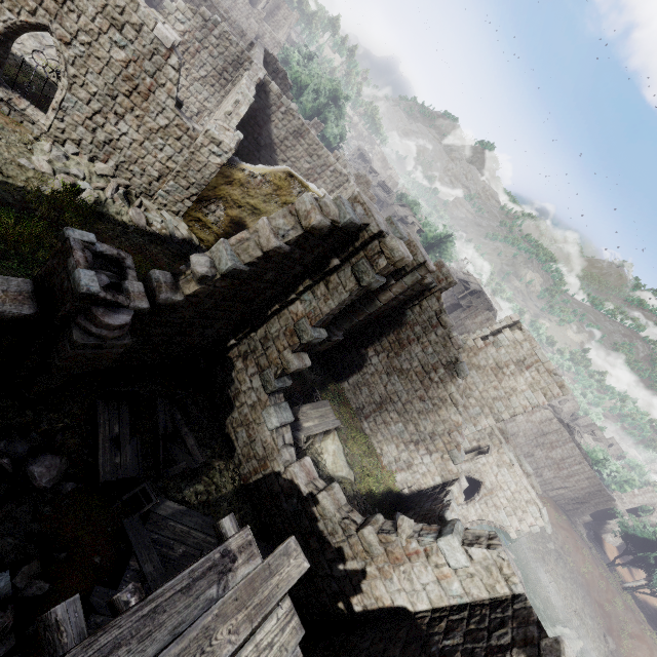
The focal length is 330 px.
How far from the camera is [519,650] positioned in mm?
5633

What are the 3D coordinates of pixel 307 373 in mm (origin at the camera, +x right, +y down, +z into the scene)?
(-1124, 2385, 17547)

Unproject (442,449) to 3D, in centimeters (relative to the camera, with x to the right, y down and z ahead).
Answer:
(574, 605, 1647)

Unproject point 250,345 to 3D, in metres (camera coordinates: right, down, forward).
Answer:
(-2.50, 0.55, 10.61)

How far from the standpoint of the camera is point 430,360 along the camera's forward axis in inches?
663

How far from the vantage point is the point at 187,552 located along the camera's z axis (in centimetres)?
807

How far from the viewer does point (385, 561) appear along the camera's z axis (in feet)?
27.2

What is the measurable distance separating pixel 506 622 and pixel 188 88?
89.5 ft

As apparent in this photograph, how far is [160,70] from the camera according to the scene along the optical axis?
38.8 ft

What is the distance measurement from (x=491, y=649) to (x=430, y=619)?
1.79 m

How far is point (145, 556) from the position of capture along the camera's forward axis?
7309 mm

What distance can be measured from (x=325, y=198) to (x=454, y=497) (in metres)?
14.2

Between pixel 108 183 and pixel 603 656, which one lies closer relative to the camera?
pixel 108 183

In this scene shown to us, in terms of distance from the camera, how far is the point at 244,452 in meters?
10.6

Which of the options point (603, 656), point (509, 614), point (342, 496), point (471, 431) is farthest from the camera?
point (603, 656)

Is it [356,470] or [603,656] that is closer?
[356,470]

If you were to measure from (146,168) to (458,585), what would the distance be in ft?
58.7

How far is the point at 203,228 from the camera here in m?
16.2

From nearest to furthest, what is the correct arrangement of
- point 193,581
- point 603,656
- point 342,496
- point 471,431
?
point 193,581
point 342,496
point 471,431
point 603,656

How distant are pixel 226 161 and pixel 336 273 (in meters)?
8.52

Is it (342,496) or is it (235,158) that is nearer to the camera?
(342,496)

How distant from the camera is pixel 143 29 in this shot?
11.0m

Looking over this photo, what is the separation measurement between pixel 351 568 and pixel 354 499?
5.76 meters
